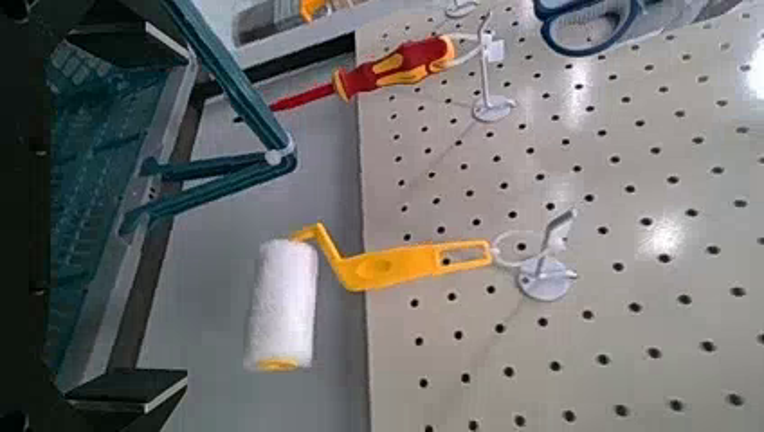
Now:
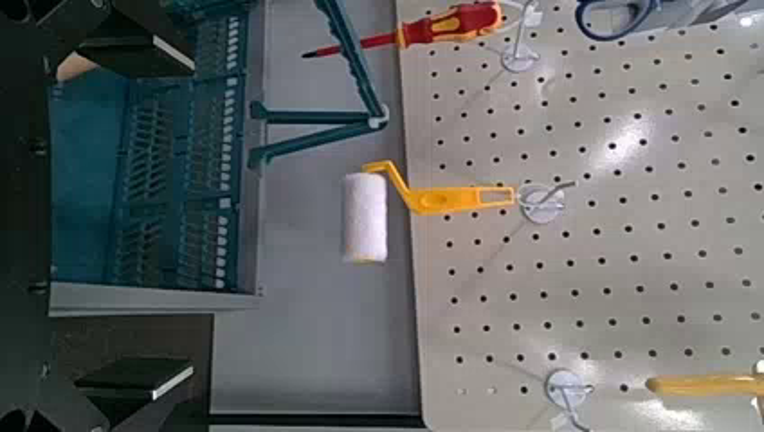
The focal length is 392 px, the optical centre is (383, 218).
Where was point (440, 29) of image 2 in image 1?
[382, 70]
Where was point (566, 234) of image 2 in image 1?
[589, 315]
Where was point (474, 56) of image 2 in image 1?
[441, 114]
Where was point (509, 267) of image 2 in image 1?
[508, 371]
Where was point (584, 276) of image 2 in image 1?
[630, 380]
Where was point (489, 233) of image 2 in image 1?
[474, 320]
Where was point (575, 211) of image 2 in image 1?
[596, 280]
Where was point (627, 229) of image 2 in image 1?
[683, 300]
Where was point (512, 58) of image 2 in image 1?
[485, 108]
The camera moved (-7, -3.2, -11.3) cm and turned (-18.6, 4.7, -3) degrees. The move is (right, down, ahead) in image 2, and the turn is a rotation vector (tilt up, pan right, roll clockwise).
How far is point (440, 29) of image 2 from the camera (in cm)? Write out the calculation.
Same point in image 1: (382, 70)
Lens distortion: small
With the camera's turn undone = (382, 70) rotated by (18.6, -4.7, 3) degrees = (359, -104)
Parallax in y = -104 - 29 = -133 px
Pixels from centre = -104 - 218 = -322 px
Depth = (focal length * move down - pixels from centre * move ahead) / parallax = (392 * (-3.2) - (-322) * (-11.3)) / (-133) = (-1254.4 - 3638.6) / (-133) = -4893 / (-133) = 36.8 cm
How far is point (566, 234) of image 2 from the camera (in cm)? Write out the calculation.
Same point in image 1: (589, 315)
Lens distortion: small
With the camera's turn undone = (589, 315) rotated by (18.6, -4.7, 3) degrees = (542, 194)
Parallax in y = 194 - 234 = -40 px
Pixels from centre = 194 - 218 = -24 px
Depth = (focal length * move down - pixels from centre * move ahead) / parallax = (392 * (-3.2) - (-24) * (-11.3)) / (-40) = (-1254.4 - 271.2) / (-40) = -1525.6 / (-40) = 38.1 cm
